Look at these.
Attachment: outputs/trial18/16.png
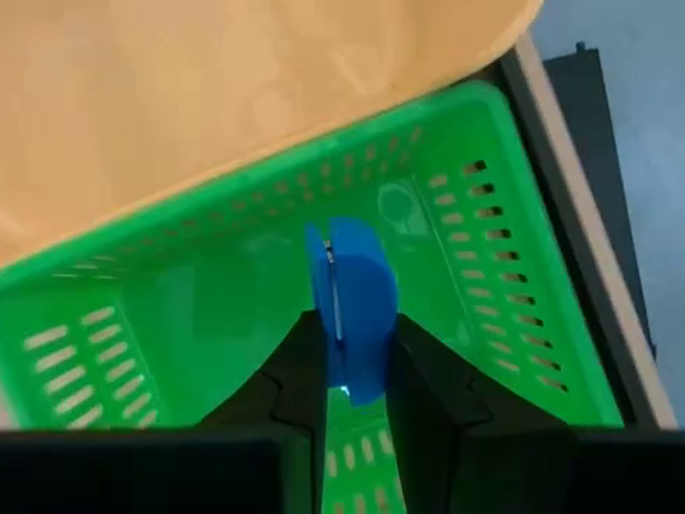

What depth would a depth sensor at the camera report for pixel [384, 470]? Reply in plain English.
The distance from the camera to pixel [384, 470] is 15.6 cm.
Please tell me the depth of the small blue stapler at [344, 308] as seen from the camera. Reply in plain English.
The small blue stapler at [344, 308] has a depth from the camera of 9.0 cm.
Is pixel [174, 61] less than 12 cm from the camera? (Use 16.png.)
Nope.
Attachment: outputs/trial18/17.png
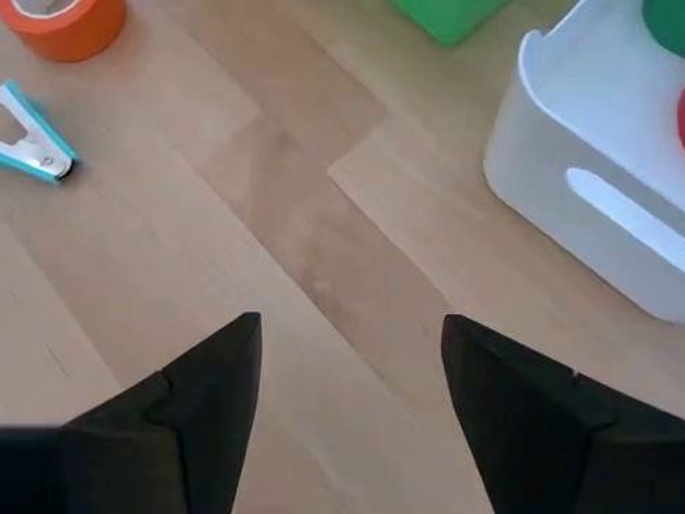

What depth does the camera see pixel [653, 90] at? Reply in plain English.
Pixel [653, 90] has a depth from the camera of 23.3 cm.
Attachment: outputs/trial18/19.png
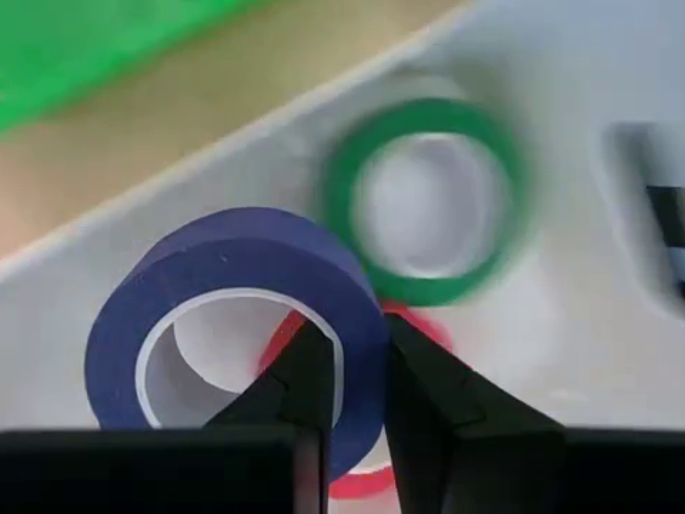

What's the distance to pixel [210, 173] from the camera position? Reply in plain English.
Pixel [210, 173] is at a depth of 14.7 cm.
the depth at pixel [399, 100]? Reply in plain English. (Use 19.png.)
The range from the camera to pixel [399, 100] is 15.2 cm.
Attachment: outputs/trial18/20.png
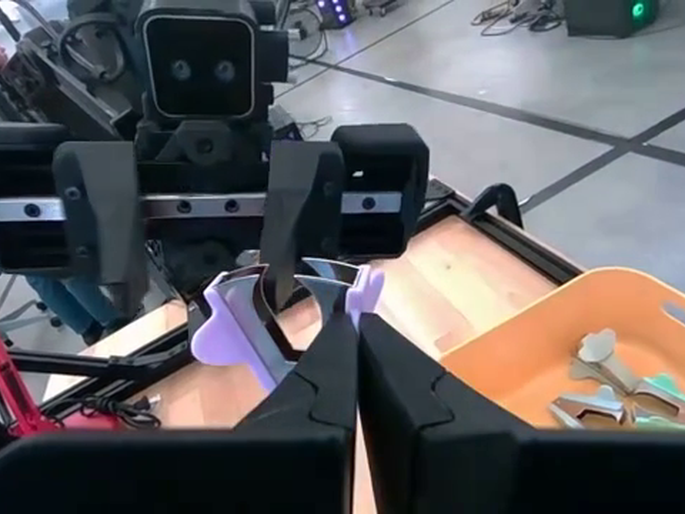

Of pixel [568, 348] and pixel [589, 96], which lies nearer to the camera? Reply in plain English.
Of pixel [568, 348] and pixel [589, 96], the one in front from the camera's view is pixel [568, 348].
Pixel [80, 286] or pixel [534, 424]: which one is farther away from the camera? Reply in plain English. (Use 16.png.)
In terms of distance to the camera, between pixel [80, 286] and pixel [534, 424] the larger belongs to pixel [80, 286].
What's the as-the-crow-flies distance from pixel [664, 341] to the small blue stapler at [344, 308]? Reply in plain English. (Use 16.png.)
Between pixel [664, 341] and the small blue stapler at [344, 308], the distance is 123.8 cm.
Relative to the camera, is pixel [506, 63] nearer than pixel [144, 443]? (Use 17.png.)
Nope.
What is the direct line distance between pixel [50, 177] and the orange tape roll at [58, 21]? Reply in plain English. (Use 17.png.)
The distance of pixel [50, 177] from the orange tape roll at [58, 21] is about 8.3 cm.
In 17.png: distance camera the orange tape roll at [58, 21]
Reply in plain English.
The distance between the camera and the orange tape roll at [58, 21] comes out to 23.2 cm.
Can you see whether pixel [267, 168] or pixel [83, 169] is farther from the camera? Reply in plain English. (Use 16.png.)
In terms of distance to the camera, between pixel [267, 168] and pixel [83, 169] the larger belongs to pixel [83, 169].
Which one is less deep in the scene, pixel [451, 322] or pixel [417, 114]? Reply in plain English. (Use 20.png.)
Of pixel [451, 322] and pixel [417, 114], the camera is closer to pixel [451, 322].
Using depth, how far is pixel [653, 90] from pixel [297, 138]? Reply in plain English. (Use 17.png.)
The estimated distance from pixel [297, 138] to pixel [653, 90] is 17.5 cm.
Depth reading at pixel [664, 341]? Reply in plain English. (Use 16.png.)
Seen from the camera, pixel [664, 341] lies at a depth of 108.1 cm.
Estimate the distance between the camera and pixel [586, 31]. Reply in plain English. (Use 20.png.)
The z-distance from the camera to pixel [586, 31] is 312.6 cm.
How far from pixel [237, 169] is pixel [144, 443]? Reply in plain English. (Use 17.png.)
Going straight from pixel [144, 443] to pixel [237, 169] covers 19.9 cm.
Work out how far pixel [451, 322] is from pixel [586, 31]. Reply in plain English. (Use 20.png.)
A string stretched from pixel [451, 322] to pixel [586, 31] would measure 336.4 cm.
